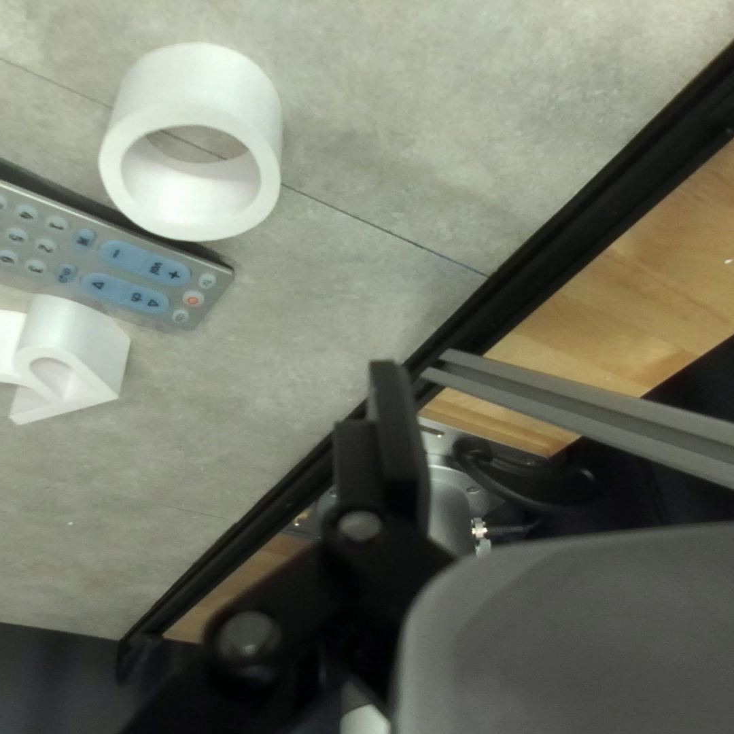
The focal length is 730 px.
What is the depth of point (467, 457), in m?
0.488
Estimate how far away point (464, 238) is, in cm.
34.8
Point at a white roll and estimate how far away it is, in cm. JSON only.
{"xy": [165, 211], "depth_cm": 28.8}
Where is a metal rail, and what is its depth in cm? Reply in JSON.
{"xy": [634, 422], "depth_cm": 28.0}
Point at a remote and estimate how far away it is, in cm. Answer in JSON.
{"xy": [22, 234], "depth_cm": 30.8}
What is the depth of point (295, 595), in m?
0.104
